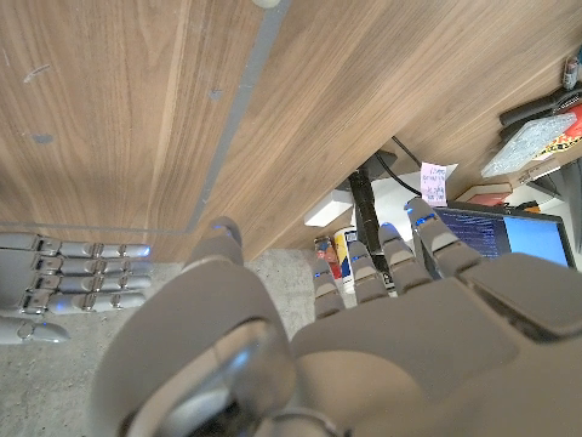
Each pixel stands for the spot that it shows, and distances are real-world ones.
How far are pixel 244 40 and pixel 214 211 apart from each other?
379 mm

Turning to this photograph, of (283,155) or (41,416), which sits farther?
(41,416)

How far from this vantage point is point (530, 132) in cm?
54.6

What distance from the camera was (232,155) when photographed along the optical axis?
0.46 metres

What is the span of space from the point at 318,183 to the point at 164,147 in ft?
0.96

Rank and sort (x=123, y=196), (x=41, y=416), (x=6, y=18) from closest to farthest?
(x=6, y=18) < (x=123, y=196) < (x=41, y=416)

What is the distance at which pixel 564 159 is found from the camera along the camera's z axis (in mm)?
749

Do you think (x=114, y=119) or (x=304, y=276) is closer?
(x=114, y=119)

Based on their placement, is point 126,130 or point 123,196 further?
point 123,196

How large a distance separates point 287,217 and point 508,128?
0.55m

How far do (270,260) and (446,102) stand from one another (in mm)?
748

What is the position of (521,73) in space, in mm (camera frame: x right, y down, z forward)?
(409, -235, 444)

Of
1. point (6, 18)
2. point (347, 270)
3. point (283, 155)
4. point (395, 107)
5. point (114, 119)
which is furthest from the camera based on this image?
point (347, 270)

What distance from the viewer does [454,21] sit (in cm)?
30.3

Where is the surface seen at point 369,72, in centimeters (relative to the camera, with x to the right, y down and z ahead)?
(10.4, -17.5, 35.0)

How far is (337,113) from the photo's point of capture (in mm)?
407

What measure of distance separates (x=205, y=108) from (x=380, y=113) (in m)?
0.26

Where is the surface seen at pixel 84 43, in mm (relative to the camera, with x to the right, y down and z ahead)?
(-198, -155, 292)

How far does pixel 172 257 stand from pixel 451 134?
80.6 centimetres

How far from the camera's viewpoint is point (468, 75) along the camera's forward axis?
0.43 meters

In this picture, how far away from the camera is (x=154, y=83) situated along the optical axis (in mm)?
336

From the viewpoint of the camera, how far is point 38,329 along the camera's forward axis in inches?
13.95

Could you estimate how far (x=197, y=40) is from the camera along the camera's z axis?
0.30 meters
